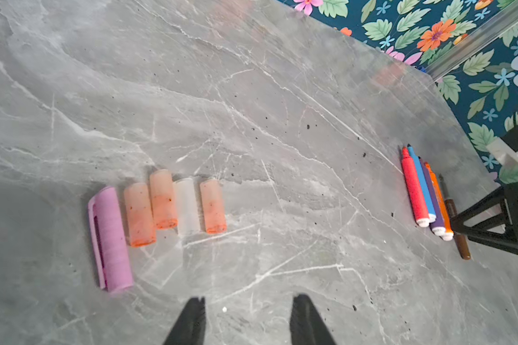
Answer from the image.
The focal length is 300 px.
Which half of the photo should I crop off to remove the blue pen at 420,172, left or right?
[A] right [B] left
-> [A]
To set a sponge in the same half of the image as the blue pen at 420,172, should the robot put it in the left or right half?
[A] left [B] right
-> [B]
